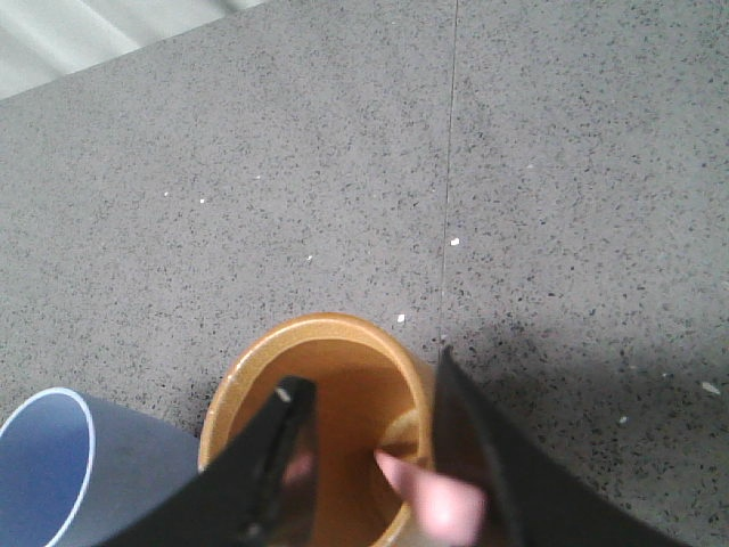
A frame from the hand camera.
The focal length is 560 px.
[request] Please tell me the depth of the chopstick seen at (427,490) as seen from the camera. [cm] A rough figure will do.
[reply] Somewhere near 11 cm.
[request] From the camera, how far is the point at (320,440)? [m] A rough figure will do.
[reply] About 0.23 m from the camera.
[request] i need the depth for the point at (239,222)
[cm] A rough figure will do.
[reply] Approximately 42 cm.
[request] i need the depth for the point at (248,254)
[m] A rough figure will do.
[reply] Somewhere near 0.40 m.
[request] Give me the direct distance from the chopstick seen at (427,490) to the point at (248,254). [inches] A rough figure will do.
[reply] I'd say 12 in.
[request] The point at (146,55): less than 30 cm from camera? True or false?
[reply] false
